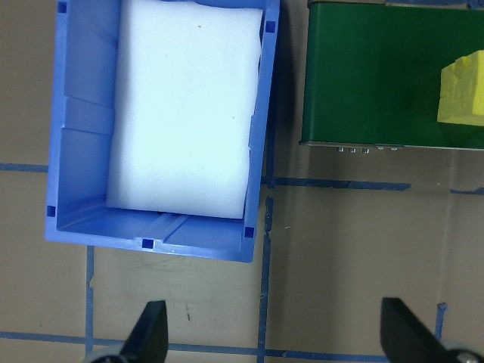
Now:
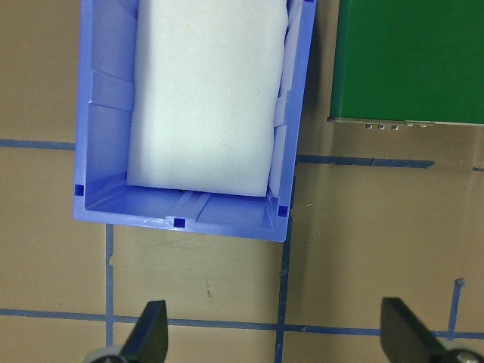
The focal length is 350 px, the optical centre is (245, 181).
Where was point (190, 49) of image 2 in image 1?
[167, 77]
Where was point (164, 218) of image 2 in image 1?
[133, 239]
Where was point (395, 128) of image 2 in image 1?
[366, 151]
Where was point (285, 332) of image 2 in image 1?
[266, 357]
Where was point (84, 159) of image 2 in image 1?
[57, 182]
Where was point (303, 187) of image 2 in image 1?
[281, 210]
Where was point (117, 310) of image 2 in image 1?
[97, 332]
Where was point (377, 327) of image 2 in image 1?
[360, 352]
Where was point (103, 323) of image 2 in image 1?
[83, 346]
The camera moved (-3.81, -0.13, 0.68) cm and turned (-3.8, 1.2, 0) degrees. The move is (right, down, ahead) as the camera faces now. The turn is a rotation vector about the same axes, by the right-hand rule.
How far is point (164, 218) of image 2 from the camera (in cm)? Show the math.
Same point in image 1: (133, 239)
Lens distortion: small
With the camera's turn undone = (133, 239) rotated by (3.8, -1.2, 0) degrees = (126, 216)
Disparity in x = 126 - 164 = -38 px
Pixels from centre = 126 - 245 = -119 px
Depth = (focal length * move right - pixels from centre * move ahead) / disparity = (350 * (-3.81) - (-119) * 0.68) / (-38) = (-1333.5 - (-80.92)) / (-38) = -1252.58 / (-38) = 33.0 cm
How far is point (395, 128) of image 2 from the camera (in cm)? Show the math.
Same point in image 1: (366, 151)
Lens distortion: small
With the camera's turn undone = (366, 151) rotated by (3.8, -1.2, 0) degrees = (359, 128)
Disparity in x = 359 - 395 = -36 px
Pixels from centre = 359 - 245 = 114 px
Depth = (focal length * move right - pixels from centre * move ahead) / disparity = (350 * (-3.81) - 114 * 0.68) / (-36) = (-1333.5 - 77.52) / (-36) = -1411.02 / (-36) = 39.2 cm
